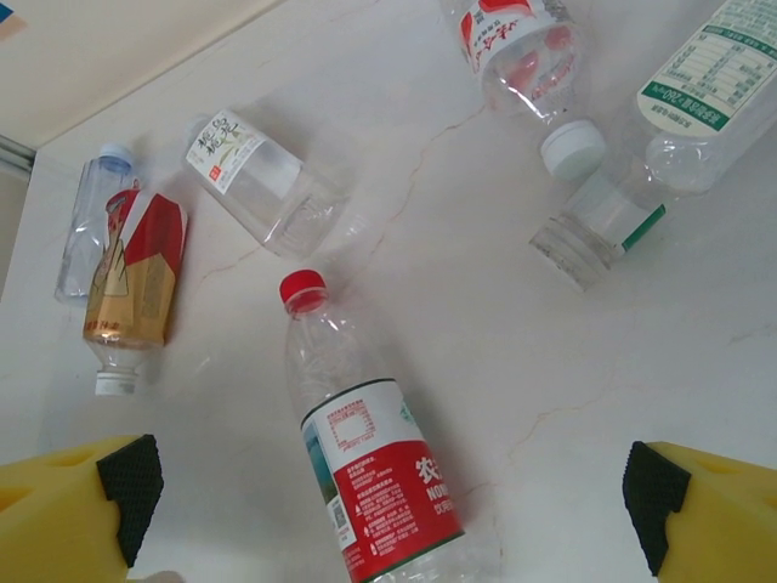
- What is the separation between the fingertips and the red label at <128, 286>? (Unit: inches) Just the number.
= 15.0
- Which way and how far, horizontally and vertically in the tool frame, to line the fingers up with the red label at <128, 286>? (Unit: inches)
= left by 8.8; down by 4.1
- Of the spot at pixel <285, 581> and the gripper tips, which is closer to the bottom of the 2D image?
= the spot at pixel <285, 581>
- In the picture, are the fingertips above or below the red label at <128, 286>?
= below
